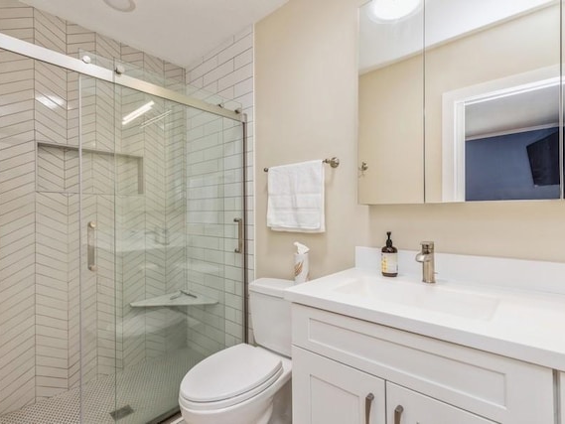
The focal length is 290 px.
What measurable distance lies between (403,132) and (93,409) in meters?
2.21

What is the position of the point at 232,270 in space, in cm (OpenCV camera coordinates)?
(-34, 40, 201)

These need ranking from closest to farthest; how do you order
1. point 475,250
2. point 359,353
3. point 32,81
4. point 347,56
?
point 359,353 → point 475,250 → point 347,56 → point 32,81

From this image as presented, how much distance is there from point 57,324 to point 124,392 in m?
0.74

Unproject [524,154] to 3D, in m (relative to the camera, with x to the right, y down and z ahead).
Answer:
(0.84, -0.20, 1.02)

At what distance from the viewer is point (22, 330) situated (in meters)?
1.77

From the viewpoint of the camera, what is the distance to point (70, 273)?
1913 millimetres

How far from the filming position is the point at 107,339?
60.5 inches

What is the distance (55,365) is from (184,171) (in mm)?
1508

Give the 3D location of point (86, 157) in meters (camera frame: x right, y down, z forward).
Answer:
(-1.02, -0.28, 1.52)

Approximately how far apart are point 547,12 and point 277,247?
5.04ft

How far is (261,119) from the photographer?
1.94 meters

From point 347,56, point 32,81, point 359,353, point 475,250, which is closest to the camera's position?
point 359,353

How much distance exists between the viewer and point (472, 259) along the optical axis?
114 cm

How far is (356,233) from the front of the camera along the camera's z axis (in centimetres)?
147

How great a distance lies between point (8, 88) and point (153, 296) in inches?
58.0

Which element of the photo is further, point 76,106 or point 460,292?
point 76,106

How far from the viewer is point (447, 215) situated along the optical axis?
3.96 feet

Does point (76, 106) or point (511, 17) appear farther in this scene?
point (76, 106)

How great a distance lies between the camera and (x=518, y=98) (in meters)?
1.03

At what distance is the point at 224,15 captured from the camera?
1889 mm

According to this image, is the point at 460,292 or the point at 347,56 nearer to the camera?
the point at 460,292

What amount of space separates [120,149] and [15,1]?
3.85 ft
